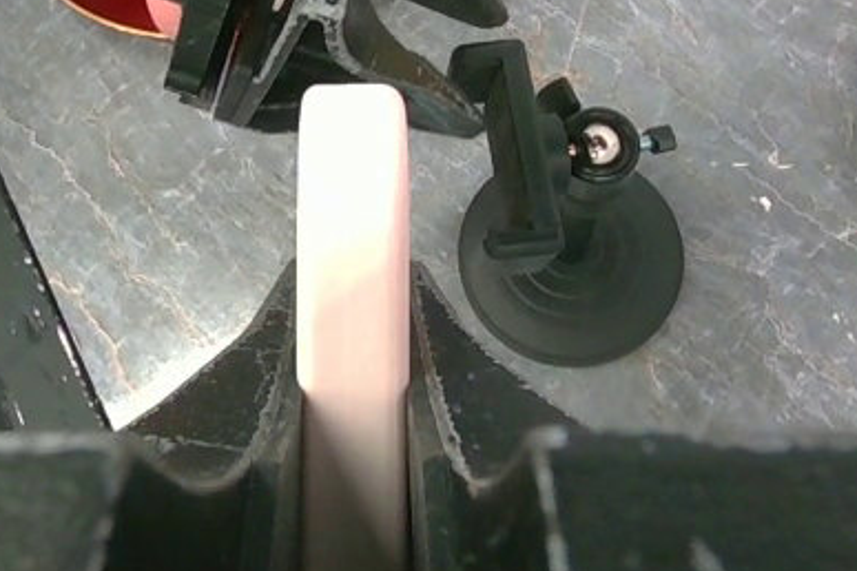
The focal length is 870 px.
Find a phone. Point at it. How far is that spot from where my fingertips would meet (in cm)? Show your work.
Where the fingertips would meet: pixel (361, 282), depth ≈ 14.9 cm
Phone: pixel (350, 213), depth ≈ 9.2 cm
Ahead = object depth − fingertip depth = 9.2 − 14.9 = -5.7 cm
Right of the fingertips ≈ 0.0 cm
Down from the fingertips ≈ -1.5 cm
Distance = √(ahead² + right² + down²) = √((-5.7)² + 0.0² + (-1.5)²) = 5.9 cm
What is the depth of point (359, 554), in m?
0.087
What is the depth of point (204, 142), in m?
0.504
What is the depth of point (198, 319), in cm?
46.8
